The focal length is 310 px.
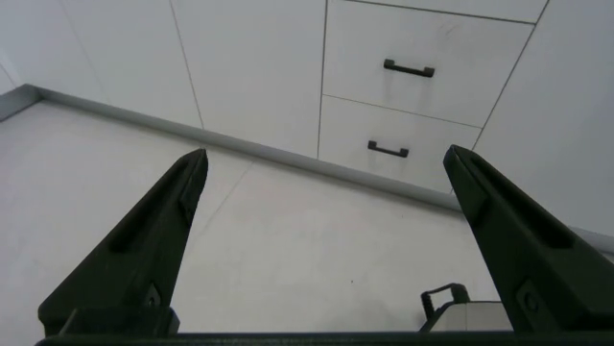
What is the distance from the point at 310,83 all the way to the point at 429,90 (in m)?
0.272

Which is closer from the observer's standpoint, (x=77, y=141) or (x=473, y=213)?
(x=473, y=213)

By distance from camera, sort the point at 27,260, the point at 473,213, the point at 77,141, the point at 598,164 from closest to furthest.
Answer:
the point at 473,213 < the point at 598,164 < the point at 27,260 < the point at 77,141

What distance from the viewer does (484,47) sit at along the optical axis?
0.584 m

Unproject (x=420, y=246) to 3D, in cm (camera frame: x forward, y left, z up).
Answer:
(83.5, -30.6, -17.6)

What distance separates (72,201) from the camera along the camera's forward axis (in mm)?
923

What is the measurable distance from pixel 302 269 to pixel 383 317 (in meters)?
0.217

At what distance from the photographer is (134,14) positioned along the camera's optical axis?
80.7cm

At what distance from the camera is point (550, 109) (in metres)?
0.615

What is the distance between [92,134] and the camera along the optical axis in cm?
112.8

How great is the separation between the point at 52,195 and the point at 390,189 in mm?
1018

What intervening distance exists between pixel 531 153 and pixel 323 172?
0.535 metres

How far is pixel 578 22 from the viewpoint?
51.7cm

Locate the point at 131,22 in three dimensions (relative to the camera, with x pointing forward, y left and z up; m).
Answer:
(0.826, 0.462, 0.420)

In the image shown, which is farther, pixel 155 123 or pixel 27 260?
pixel 155 123

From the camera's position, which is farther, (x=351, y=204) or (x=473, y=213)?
(x=351, y=204)

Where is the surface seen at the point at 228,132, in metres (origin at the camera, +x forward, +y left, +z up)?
(0.963, 0.237, 0.148)

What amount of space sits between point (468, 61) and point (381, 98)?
18.9 cm

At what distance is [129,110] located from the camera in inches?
41.80

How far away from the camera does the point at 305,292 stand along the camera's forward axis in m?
0.749

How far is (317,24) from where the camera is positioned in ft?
2.174

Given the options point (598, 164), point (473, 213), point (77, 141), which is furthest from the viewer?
point (77, 141)

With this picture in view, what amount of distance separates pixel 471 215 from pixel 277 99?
75.5cm
